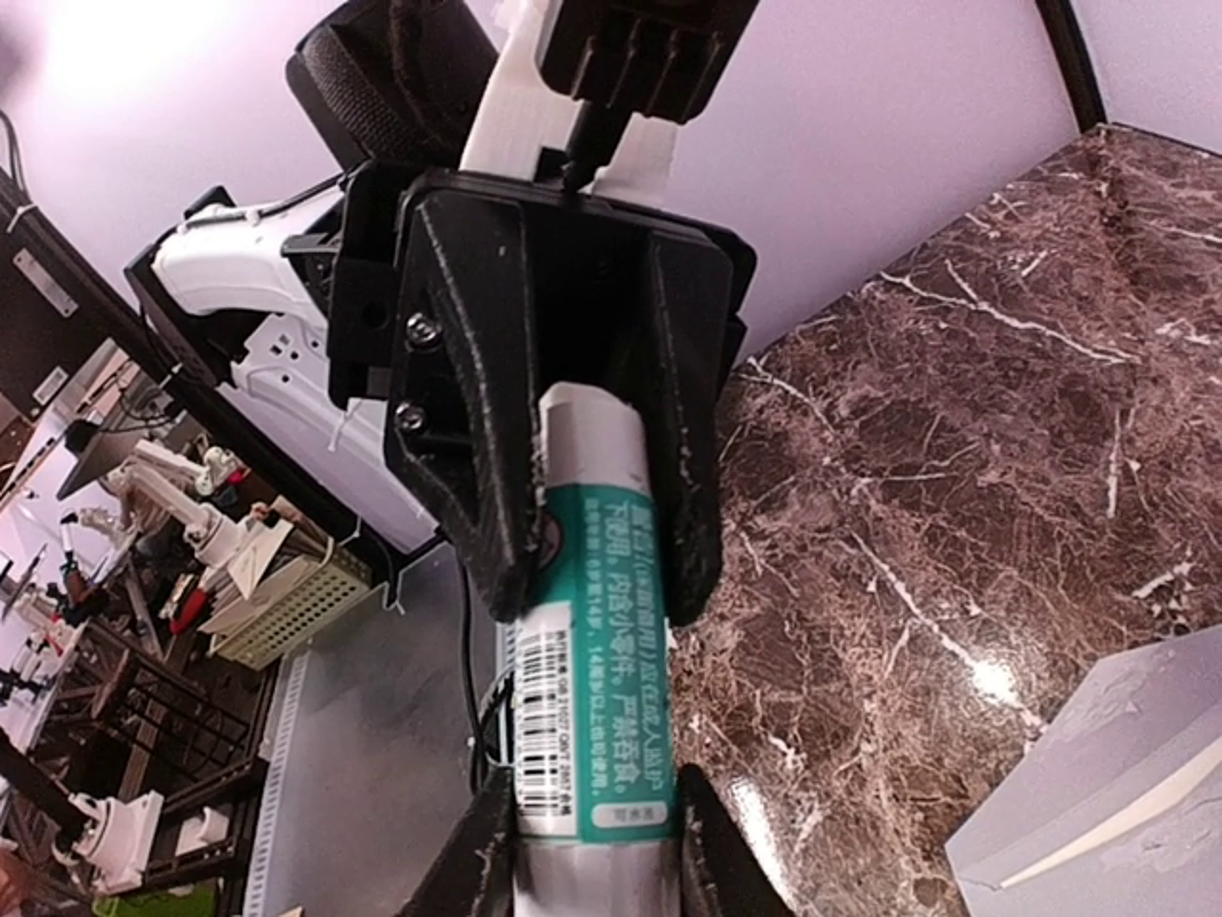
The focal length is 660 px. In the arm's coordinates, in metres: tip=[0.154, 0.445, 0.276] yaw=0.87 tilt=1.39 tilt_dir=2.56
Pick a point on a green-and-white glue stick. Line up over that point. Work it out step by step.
Green-and-white glue stick: at (590, 669)
Where the gripper would land: (595, 792)
Offset right in the picture ≈ 0.013 m
Offset up in the picture ≈ 0.008 m
Picture right, in the arm's axes = (cos(yaw), sin(yaw)) = (cos(0.87), sin(0.87)) = (0.645, 0.764)
Picture up, in the arm's axes = (-sin(yaw), cos(yaw)) = (-0.764, 0.645)
Move = offset right * picture right + offset up * picture up = 0.013 * (0.645, 0.764) + 0.008 * (-0.764, 0.645) = (0.002, 0.015) m
Target = tip + move = (0.154, 0.445) + (0.002, 0.015) = (0.156, 0.460) m
Distance to move = sqrt(0.002^2 + 0.015^2) = 0.015 m
Lined up before the move (within 0.02 m)? 0.015 < 0.02, so yes
